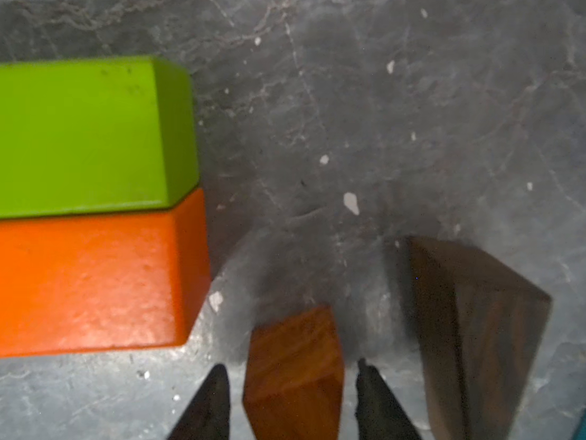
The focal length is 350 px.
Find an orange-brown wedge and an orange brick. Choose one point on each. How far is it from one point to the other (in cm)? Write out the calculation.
Orange-brown wedge: at (292, 409), depth ≈ 8.2 cm
Orange brick: at (52, 284), depth ≈ 7.7 cm
Difference across the image ≈ 5.9 cm
Depth difference = 8.2 - 7.7 = 0.5 cm
Straight-line distance = √(difference across the image² + depth difference²) = √(5.9² + 0.5²) = 5.9 cm
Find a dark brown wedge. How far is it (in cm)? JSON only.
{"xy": [474, 343], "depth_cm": 8.3}
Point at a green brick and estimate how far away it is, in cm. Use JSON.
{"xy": [25, 137], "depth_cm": 7.3}
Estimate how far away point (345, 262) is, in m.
0.11
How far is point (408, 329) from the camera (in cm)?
11.4
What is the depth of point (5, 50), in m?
0.10
